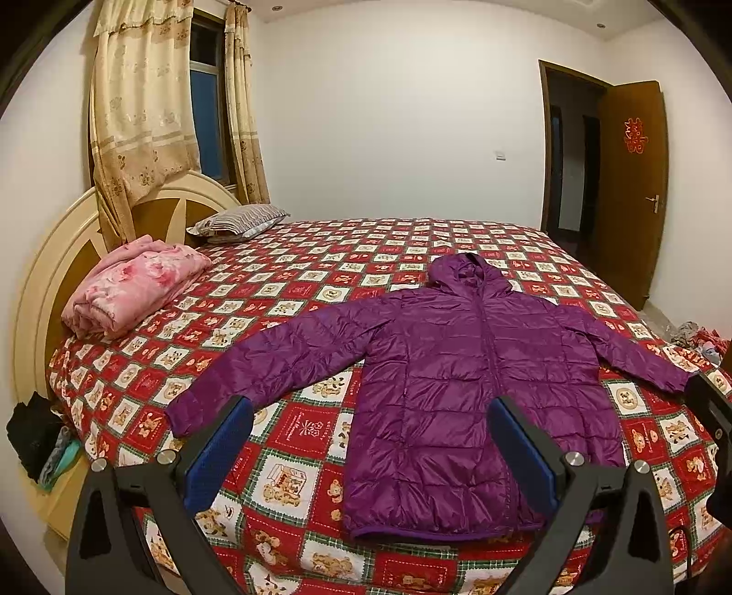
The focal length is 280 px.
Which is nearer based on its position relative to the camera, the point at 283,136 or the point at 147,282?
the point at 147,282

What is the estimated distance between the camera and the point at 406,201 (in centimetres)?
224.8

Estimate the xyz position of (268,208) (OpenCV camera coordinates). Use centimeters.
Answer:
(-64.2, -68.2, 163.2)

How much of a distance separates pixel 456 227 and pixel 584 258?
2.541 metres

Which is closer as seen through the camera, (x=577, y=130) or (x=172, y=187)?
(x=172, y=187)

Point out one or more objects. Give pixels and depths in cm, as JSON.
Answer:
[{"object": "bed", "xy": [347, 256], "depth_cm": 101.0}, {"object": "folded pink blanket", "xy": [133, 284], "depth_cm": 63.6}, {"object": "purple hooded puffer jacket", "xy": [457, 389], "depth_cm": 39.6}, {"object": "striped pillow", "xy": [238, 222], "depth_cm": 133.8}]

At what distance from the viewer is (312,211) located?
2383 millimetres

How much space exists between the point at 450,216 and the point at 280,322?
2.052 meters

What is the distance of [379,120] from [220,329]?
2.152 meters

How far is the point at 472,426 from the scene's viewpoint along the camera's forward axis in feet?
1.119

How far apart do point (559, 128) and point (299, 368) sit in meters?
4.551

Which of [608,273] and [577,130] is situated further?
[577,130]

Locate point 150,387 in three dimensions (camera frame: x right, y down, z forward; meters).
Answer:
(-0.439, 0.144, 0.427)

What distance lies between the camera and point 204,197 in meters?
1.410

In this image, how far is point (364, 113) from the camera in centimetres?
190.1

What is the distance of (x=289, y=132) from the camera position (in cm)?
202.2

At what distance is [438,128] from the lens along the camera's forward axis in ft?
6.229

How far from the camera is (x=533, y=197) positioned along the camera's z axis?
6.716 feet
